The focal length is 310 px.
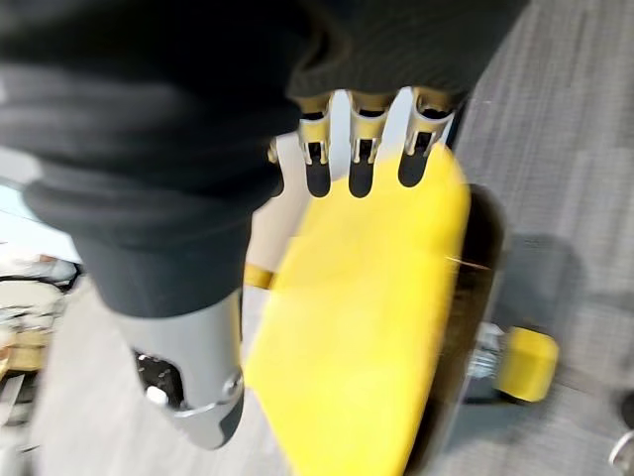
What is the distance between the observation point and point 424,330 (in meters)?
0.297

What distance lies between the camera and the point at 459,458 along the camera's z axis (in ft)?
1.875

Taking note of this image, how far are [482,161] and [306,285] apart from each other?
55.4cm

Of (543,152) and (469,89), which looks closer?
(469,89)

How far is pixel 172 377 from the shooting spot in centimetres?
6.5

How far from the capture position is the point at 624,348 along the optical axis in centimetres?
47.2

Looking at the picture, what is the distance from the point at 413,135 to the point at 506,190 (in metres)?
0.645

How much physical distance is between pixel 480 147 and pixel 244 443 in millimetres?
1016

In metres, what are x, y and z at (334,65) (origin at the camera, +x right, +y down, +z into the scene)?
(0.007, -0.040, 0.068)

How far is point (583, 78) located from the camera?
61.7 centimetres

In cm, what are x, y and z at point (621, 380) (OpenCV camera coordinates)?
(47.9, 19.3, 46.4)

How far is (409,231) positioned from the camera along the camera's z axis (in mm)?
332

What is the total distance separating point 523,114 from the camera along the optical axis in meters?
0.677

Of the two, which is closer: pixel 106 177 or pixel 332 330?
pixel 106 177

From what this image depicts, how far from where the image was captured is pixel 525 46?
2.356ft

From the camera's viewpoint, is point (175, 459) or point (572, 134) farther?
point (175, 459)

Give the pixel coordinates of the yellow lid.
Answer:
(367, 326)
